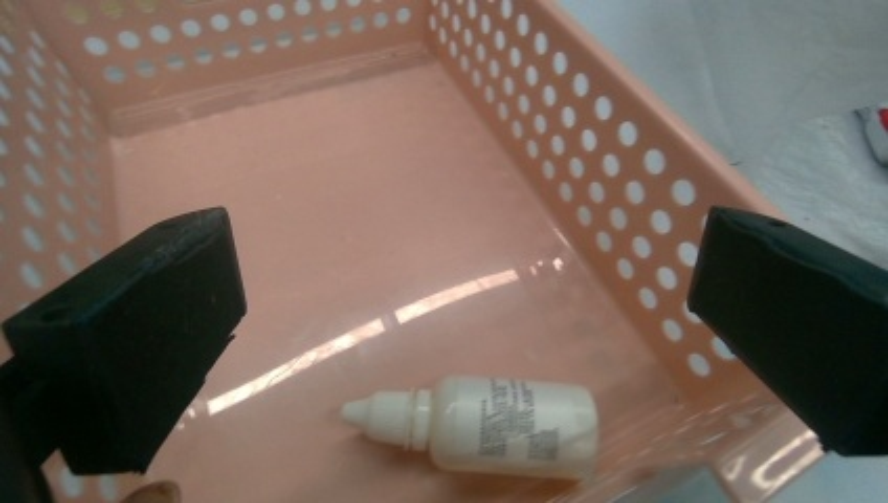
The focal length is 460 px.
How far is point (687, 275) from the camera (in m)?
0.158
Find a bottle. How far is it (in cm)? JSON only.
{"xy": [507, 426], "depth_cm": 14.2}
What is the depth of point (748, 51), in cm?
31.2
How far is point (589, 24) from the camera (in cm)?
32.4
